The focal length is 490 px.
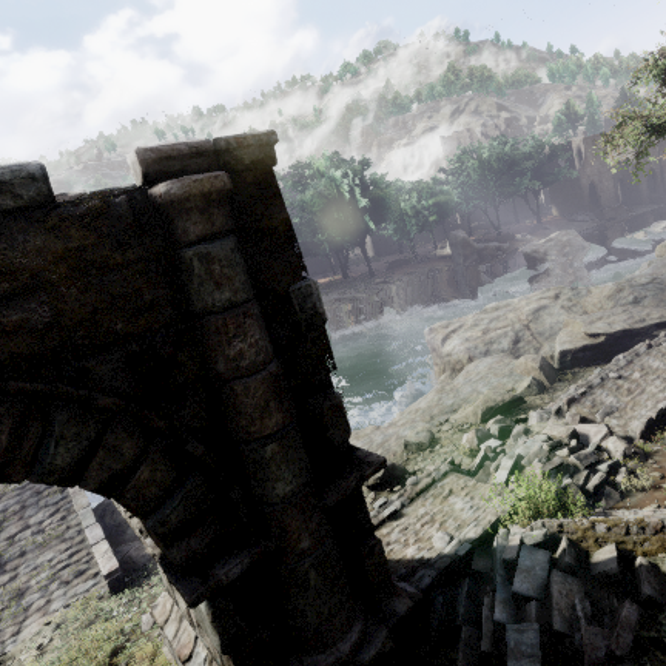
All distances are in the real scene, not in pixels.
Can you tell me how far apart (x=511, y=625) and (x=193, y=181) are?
5661mm

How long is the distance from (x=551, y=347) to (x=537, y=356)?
330 cm

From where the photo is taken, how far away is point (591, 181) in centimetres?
6233

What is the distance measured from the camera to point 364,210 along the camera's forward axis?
150 ft

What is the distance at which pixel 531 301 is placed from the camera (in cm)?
1918

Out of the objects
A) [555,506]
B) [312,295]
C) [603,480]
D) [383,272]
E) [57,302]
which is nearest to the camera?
[57,302]

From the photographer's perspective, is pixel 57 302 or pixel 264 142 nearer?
pixel 57 302

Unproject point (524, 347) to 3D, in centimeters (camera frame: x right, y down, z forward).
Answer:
(701, 45, 1755)

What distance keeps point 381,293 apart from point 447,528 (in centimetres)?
3518

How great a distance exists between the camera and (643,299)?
1647cm

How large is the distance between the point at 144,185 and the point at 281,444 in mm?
2672

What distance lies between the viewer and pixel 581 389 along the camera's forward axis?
432 inches

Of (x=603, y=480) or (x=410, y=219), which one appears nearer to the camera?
(x=603, y=480)

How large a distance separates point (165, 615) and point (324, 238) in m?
40.2

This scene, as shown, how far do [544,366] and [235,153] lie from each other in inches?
473

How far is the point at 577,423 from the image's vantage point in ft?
33.3

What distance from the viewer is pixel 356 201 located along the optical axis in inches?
1683

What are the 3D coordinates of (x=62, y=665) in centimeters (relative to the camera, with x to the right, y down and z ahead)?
(-411, 503, 868)

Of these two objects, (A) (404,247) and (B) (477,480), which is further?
(A) (404,247)

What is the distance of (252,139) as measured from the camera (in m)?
4.76

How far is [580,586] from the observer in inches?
232

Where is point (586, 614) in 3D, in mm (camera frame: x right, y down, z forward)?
(2801, 3034, 5603)

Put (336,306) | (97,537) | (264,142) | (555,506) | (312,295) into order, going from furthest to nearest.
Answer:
(336,306)
(97,537)
(555,506)
(312,295)
(264,142)
